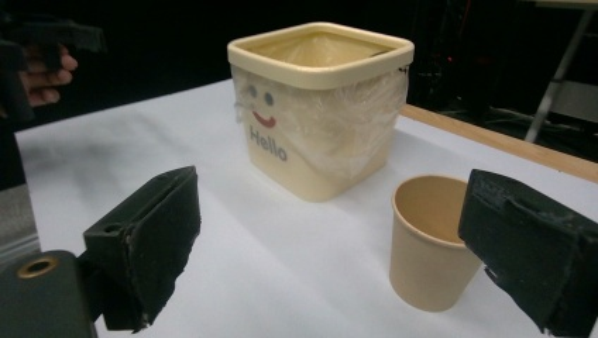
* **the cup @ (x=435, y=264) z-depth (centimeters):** 19
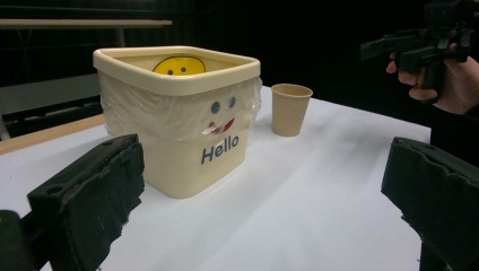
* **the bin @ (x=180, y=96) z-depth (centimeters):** 23
